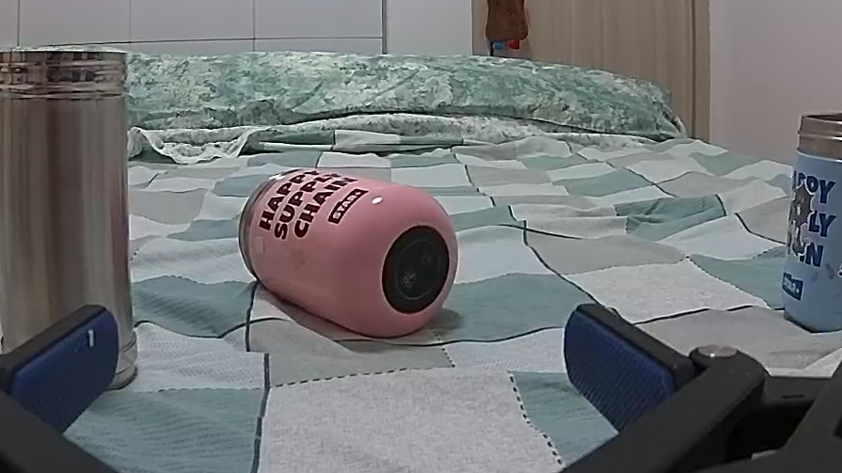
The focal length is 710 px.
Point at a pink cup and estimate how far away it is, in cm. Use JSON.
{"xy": [346, 254], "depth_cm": 32.8}
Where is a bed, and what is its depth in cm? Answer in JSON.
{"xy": [534, 412], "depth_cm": 24.0}
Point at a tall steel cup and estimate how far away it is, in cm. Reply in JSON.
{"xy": [60, 212], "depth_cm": 25.9}
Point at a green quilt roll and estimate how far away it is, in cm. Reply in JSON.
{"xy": [393, 84], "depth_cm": 114.9}
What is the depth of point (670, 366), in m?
0.101
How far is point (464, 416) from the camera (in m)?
0.240
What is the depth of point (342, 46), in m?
2.278
